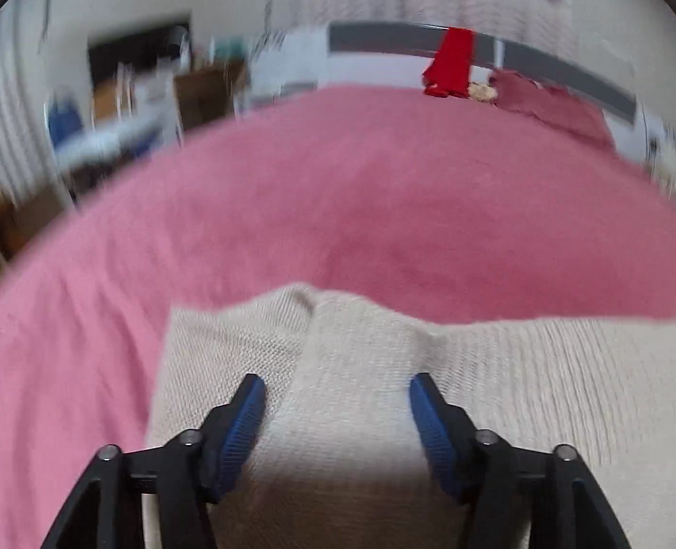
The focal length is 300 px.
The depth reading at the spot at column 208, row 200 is thirty-three centimetres.
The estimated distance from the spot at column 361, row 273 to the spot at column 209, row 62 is two hundred twenty centimetres.
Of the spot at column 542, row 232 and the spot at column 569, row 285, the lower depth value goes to the spot at column 569, row 285.
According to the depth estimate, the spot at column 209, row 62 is one hundred fifty-three centimetres from the camera.
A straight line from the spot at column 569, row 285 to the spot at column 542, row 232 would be nine centimetres long.
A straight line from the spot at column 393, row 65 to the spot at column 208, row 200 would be one hundred sixty-one centimetres long.
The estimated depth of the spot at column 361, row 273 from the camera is twenty-two centimetres.
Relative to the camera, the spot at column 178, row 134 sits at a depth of one hundred forty-one centimetres.
